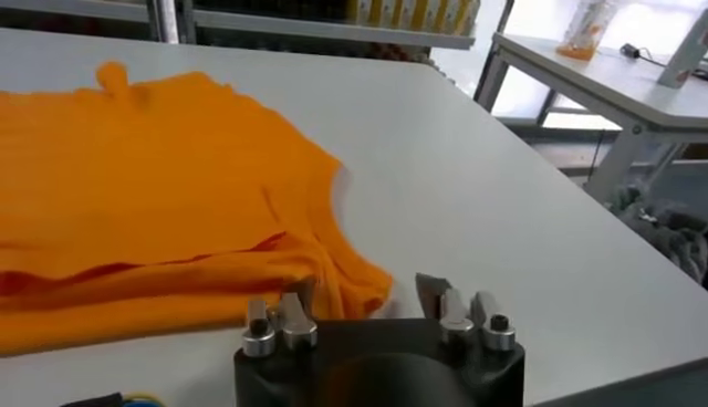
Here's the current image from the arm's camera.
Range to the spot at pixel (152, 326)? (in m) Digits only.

0.20

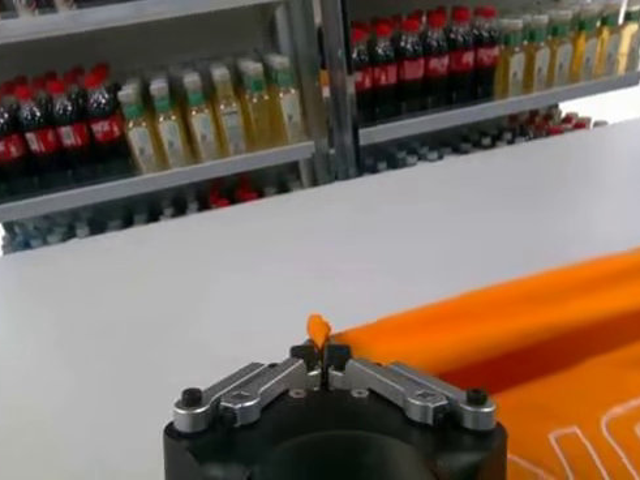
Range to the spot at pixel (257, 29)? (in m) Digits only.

1.25

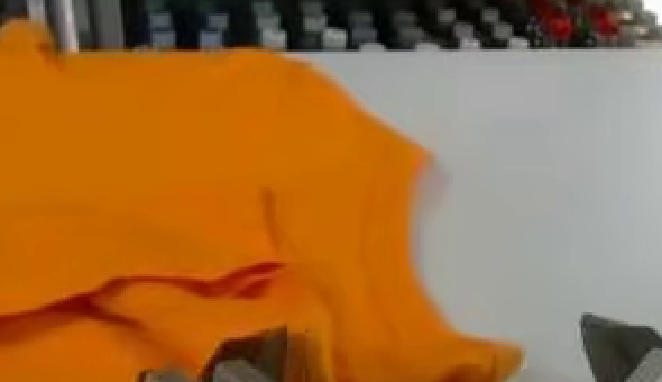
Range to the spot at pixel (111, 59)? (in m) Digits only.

0.43

